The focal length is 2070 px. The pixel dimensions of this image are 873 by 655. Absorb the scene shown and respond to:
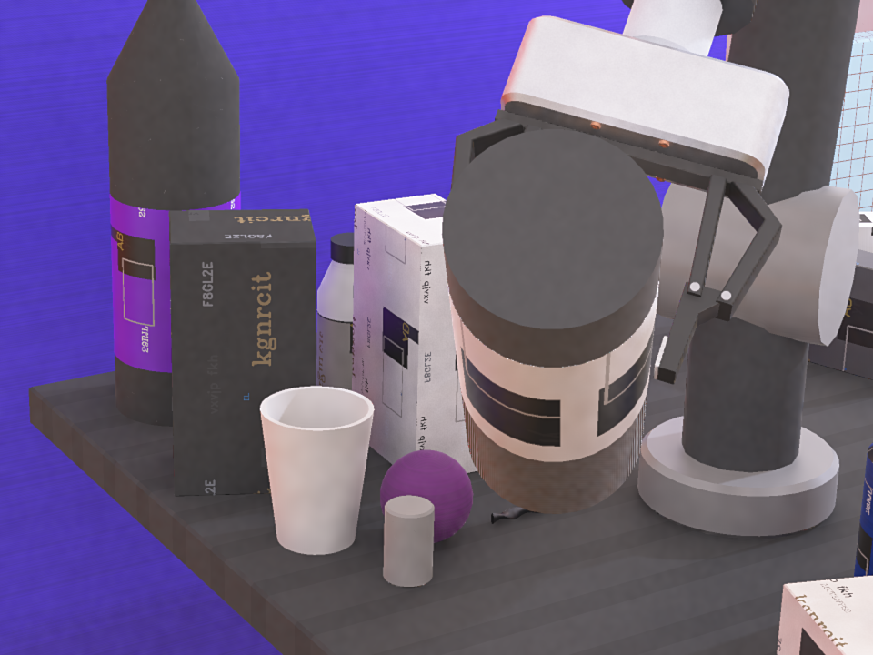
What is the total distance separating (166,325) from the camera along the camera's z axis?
1394 mm

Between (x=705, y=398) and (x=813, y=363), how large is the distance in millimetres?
302

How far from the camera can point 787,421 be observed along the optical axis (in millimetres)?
1289

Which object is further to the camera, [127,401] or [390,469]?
[127,401]

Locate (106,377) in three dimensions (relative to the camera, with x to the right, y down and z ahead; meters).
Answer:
(-0.239, 0.036, 1.501)

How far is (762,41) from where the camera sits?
1240mm

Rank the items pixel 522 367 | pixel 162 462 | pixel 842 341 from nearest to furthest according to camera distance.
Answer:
pixel 522 367 < pixel 162 462 < pixel 842 341

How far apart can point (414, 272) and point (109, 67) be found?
0.393 metres

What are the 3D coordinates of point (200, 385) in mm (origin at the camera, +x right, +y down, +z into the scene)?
(-147, 36, 1292)

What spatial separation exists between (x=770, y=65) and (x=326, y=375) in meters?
0.385

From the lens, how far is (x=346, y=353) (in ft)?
4.644

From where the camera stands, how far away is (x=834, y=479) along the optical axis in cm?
130.2

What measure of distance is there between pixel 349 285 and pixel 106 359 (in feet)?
1.060

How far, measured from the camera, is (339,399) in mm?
1266

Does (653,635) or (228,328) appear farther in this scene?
(228,328)

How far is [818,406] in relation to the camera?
58.53 inches

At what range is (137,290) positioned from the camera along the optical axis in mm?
1391
